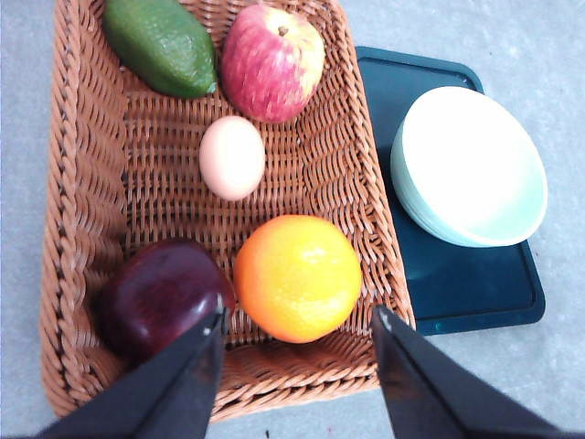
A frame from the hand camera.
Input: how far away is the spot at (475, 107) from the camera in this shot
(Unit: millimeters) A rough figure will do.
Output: 369 mm
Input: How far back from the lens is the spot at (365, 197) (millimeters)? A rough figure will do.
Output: 285 mm
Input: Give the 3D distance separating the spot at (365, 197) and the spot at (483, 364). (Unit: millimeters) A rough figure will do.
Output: 178 mm
